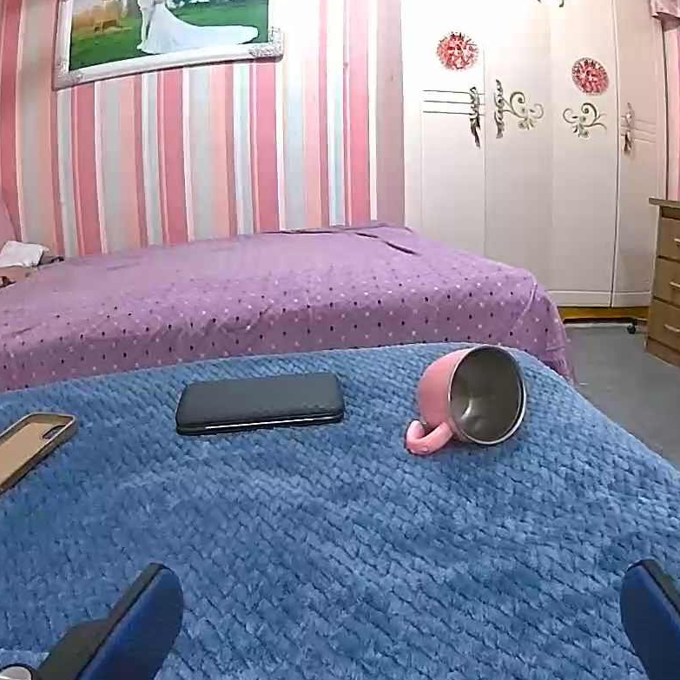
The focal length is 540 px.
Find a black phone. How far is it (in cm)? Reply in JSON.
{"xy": [260, 403], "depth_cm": 47.2}
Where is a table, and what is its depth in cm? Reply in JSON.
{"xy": [356, 605], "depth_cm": 27.0}
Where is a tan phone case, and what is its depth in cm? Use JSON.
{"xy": [9, 459], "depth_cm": 38.6}
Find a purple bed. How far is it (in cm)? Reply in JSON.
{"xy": [191, 301], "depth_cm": 109.2}
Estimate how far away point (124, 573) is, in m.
0.283
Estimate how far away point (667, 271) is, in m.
2.129
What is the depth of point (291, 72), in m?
2.484
